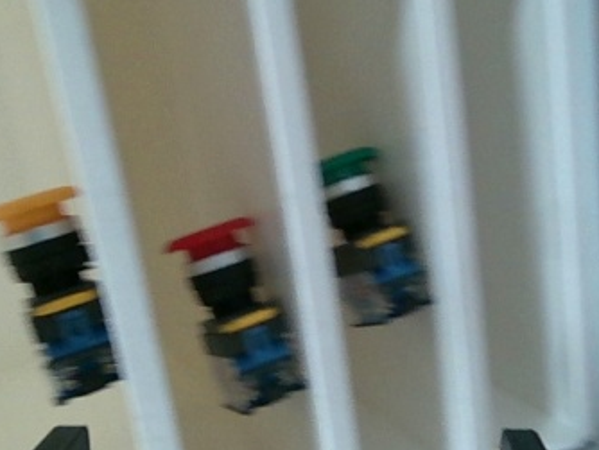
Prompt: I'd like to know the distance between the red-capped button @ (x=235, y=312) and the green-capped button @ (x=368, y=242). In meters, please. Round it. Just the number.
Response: 0.06

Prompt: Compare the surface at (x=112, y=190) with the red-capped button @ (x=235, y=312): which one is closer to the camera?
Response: surface at (x=112, y=190)

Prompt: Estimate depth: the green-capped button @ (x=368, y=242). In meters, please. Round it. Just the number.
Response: 0.30

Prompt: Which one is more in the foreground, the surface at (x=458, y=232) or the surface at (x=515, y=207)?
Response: surface at (x=458, y=232)

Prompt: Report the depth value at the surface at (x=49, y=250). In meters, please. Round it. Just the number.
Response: 0.26

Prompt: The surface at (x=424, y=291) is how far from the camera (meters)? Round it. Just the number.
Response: 0.31

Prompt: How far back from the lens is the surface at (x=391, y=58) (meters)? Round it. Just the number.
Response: 0.29

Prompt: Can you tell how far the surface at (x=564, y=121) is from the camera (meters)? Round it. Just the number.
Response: 0.30

